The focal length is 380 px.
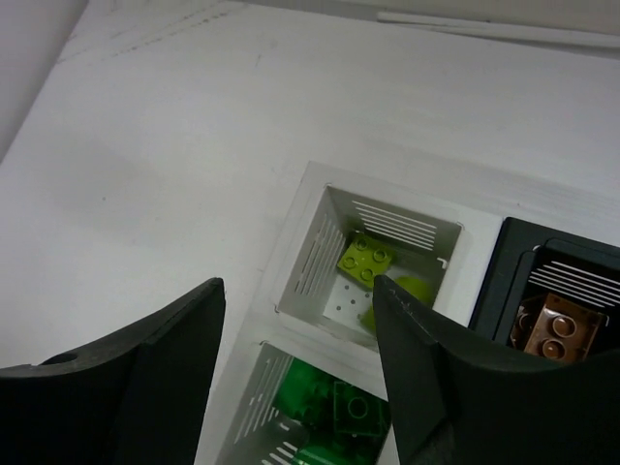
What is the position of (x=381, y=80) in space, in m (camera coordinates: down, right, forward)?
(-0.148, 0.066, 0.365)

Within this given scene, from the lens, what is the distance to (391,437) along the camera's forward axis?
17.5 cm

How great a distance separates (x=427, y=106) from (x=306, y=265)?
8.37 inches

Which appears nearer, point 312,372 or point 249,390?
point 249,390

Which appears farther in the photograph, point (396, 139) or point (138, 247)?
point (138, 247)

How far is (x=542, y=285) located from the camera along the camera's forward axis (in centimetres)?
24.0

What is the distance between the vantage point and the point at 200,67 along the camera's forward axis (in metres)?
0.430

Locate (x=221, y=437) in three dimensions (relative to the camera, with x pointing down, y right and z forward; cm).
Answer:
(10.4, -4.7, 19.5)

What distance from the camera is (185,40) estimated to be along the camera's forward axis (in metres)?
0.446

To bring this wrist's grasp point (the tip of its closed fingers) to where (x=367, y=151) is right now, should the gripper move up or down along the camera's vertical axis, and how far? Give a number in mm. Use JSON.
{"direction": "up", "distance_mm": 96}

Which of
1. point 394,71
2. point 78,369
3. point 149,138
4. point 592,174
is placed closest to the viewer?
point 78,369

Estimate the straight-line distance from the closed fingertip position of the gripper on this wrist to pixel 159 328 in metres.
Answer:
0.064

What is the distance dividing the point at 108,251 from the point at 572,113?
1.491 ft

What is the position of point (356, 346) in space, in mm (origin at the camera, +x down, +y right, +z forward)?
(55, 22, 188)

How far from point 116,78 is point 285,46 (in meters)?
0.217

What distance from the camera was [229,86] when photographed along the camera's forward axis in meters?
0.412

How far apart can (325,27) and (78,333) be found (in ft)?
1.333

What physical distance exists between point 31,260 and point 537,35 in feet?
1.862

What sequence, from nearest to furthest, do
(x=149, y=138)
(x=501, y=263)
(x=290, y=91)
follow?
(x=501, y=263) < (x=290, y=91) < (x=149, y=138)

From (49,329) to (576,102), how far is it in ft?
1.790

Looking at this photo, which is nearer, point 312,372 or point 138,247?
point 312,372

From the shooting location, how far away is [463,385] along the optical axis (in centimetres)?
6.2

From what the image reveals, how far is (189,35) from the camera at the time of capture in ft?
1.464

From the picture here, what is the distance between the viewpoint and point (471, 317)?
18.1 centimetres

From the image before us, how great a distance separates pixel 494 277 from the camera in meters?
0.179

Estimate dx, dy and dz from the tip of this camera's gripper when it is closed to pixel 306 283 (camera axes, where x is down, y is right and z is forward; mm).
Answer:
(10, 2, 86)

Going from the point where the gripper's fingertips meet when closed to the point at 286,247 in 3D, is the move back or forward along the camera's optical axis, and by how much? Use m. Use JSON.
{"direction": "forward", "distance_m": 0.062}
